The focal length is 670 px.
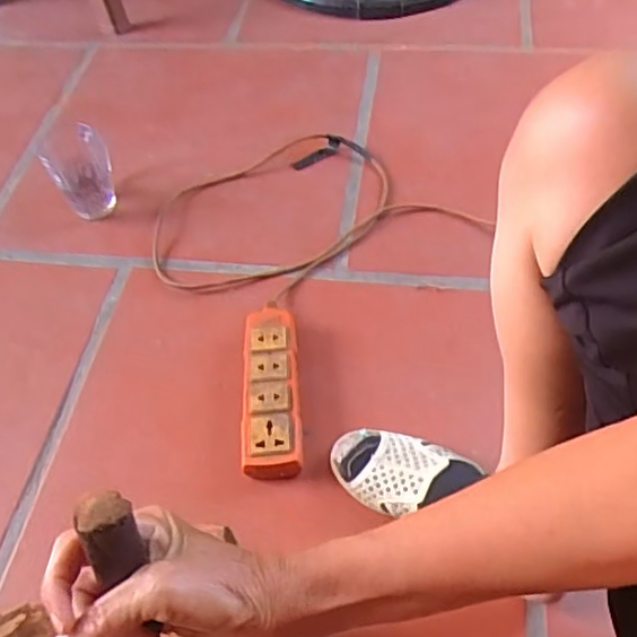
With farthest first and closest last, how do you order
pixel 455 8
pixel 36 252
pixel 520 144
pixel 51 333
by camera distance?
pixel 455 8
pixel 36 252
pixel 51 333
pixel 520 144

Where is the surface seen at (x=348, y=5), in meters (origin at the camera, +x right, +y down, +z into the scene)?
(0.055, -0.578, 1.245)

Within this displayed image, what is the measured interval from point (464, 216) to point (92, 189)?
510mm

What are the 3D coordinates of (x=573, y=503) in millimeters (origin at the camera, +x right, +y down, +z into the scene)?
(125, 90, 329)

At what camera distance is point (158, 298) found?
2.828 feet

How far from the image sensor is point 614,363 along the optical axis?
350mm

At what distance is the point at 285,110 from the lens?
107.6 centimetres

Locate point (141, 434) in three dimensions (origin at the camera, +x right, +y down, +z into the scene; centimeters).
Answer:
(-19.4, 12.7, 74.1)

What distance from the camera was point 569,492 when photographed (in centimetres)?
33.2

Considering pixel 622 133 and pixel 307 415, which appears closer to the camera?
pixel 622 133

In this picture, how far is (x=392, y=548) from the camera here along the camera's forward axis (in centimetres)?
34.7

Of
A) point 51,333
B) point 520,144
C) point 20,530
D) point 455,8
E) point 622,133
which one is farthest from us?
point 455,8

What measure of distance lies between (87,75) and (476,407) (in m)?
0.884

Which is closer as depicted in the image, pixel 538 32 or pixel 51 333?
pixel 51 333

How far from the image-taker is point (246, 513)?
26.57 inches

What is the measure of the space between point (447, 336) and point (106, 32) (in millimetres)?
930

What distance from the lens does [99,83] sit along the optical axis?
3.801 feet

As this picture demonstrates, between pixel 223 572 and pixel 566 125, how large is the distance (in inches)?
11.23

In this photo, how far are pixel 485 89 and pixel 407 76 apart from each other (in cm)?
13.1

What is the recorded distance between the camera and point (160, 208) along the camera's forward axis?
962mm

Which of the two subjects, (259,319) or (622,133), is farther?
(259,319)

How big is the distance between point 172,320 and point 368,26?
0.712 meters

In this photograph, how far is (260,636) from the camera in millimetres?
338
